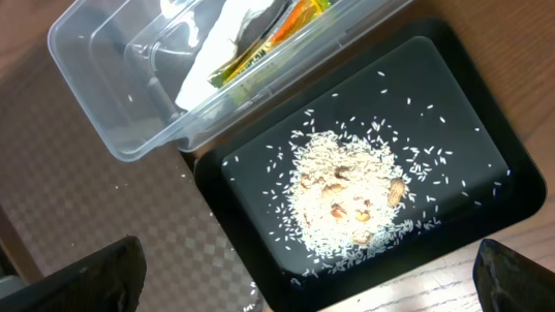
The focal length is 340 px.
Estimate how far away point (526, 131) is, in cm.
29.0
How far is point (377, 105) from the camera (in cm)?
31.9
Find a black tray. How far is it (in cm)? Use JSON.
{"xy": [417, 65], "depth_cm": 30.6}
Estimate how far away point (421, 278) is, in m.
0.329
